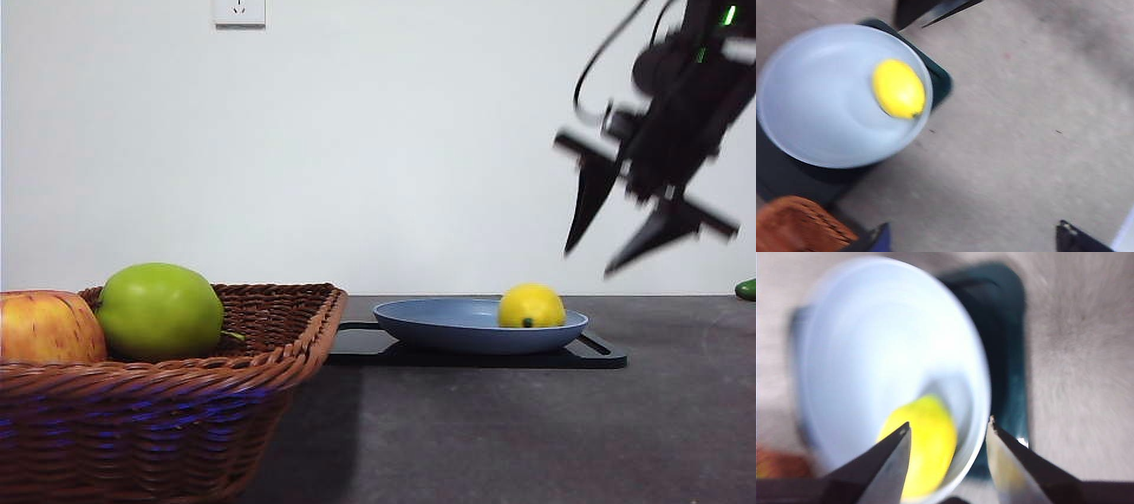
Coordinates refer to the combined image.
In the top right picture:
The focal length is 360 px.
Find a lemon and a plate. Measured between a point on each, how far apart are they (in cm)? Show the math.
Lemon: pixel (898, 88), depth ≈ 42.2 cm
Plate: pixel (817, 105), depth ≈ 45.9 cm
Gap across the image ≈ 11.0 cm
Depth gap = 45.9 - 42.2 = 3.7 cm
Straight-line distance = √(gap across the image² + depth gap²) = √(11.0² + 3.7²) = 11.6 cm
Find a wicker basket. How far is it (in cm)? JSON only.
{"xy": [785, 233], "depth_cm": 36.9}
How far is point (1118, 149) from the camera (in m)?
0.473
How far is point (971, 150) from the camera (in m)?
0.455
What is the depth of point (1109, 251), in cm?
8.4
